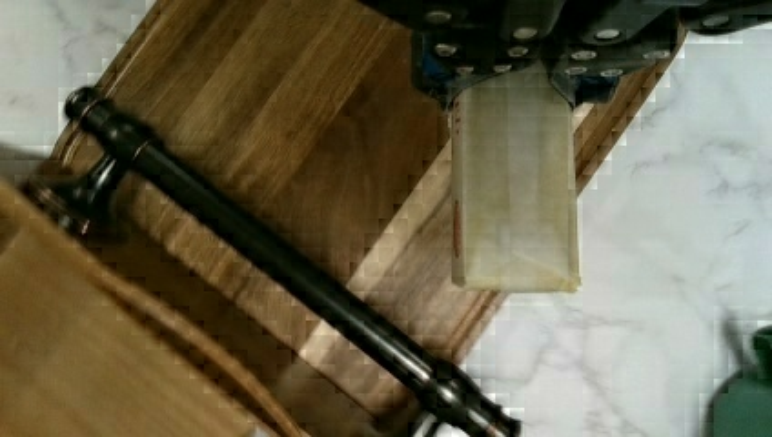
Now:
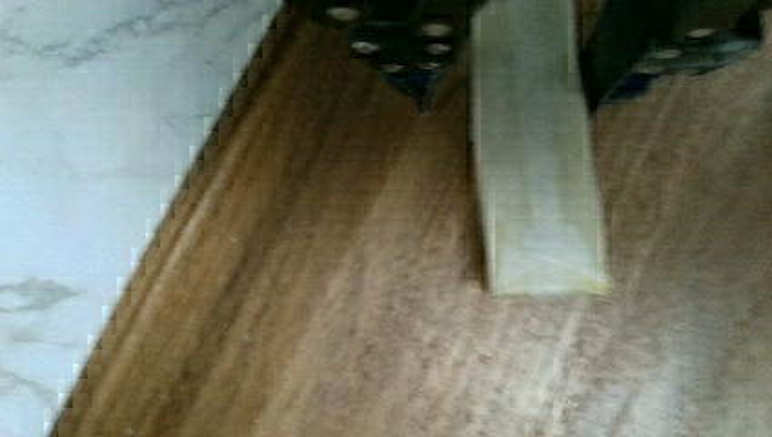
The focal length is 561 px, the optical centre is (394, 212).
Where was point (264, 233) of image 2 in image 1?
out of view
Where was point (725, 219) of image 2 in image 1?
out of view
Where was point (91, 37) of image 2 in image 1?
out of view
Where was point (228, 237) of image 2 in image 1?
out of view
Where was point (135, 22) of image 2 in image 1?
out of view
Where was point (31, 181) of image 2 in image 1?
out of view
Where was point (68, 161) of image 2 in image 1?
out of view
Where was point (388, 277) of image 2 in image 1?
out of view
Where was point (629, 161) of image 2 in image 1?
out of view
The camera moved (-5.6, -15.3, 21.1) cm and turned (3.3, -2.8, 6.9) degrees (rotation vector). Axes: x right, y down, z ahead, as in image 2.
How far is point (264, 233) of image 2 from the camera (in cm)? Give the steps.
In image 1: out of view, so can't triangulate
Depth: about 20.1 cm
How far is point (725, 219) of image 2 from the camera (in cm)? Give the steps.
In image 1: out of view, so can't triangulate
Depth: about 18.1 cm
